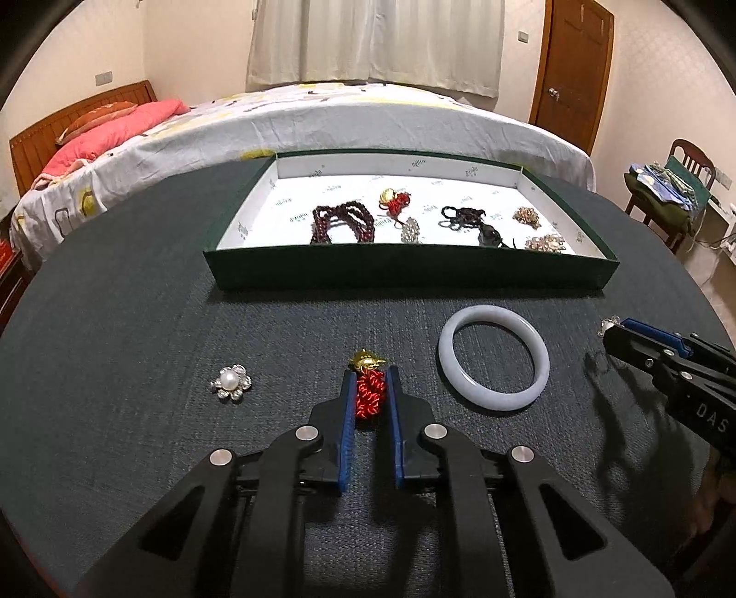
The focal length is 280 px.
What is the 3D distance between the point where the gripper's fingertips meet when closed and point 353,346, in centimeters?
2.9

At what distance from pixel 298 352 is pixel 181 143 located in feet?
1.999

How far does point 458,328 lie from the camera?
165 millimetres

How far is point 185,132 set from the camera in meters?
0.430

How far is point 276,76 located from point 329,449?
2.021 metres

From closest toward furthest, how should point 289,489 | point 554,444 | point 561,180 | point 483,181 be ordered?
point 289,489
point 554,444
point 483,181
point 561,180

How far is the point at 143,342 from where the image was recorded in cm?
14.6

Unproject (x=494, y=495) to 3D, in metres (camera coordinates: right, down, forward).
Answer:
(0.035, 0.053, 0.061)

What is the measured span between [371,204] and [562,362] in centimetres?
21.7

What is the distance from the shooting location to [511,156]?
51.0 centimetres

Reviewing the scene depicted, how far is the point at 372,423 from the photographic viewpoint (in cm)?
12.5

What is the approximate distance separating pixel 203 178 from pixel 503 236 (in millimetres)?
458

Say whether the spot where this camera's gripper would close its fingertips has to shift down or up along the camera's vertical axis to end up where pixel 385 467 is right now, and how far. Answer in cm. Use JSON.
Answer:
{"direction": "down", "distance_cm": 3.5}

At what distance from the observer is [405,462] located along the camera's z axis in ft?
0.219

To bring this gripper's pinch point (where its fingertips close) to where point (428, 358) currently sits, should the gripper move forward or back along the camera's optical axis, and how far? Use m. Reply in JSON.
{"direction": "forward", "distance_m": 0.021}

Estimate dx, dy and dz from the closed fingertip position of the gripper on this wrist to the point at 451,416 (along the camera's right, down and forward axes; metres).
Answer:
(0.040, 0.019, -0.003)

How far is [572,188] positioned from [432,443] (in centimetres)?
62.4

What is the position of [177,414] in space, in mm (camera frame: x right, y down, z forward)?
(-104, 57, 117)

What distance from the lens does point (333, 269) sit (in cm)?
17.0

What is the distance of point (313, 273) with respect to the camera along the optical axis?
17.1cm

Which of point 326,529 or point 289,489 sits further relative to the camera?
point 326,529

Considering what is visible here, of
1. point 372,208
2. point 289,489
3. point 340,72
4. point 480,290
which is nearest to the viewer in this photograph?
point 289,489

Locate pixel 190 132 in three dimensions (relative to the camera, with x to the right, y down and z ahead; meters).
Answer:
(-0.396, -0.383, 0.431)

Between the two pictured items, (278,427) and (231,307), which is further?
(231,307)

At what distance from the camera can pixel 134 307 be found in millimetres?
167

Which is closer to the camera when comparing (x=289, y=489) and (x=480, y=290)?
(x=289, y=489)

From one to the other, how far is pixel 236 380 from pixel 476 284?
163 millimetres
